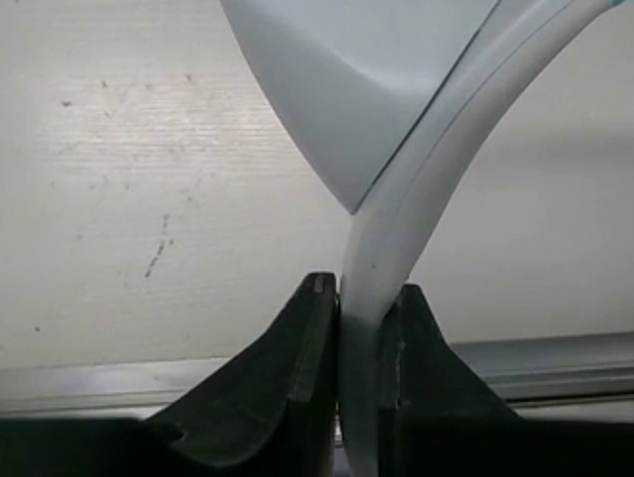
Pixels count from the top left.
### Of the two, the point at (210, 102) and the point at (66, 429), which is closest to the camera?
The point at (66, 429)

### Say how far the point at (210, 102) is from the point at (208, 283).
11.1 centimeters

### please estimate depth for the point at (412, 27)
11.7 centimeters

### What is the depth value of the point at (18, 218)?
48.0 centimeters

### What's the as-the-crow-flies distance from the point at (123, 33) to the point at (66, 429)?
46.3 centimeters

### Based on this photo, what's the distance between the point at (517, 6) and the point at (412, 27)?
1.7 centimeters

### Tell me the distance from the viewpoint to the point at (208, 283).
47.8 centimeters

### Measured from the camera, is the point at (517, 6) farther than the point at (123, 33)? True or false?
False

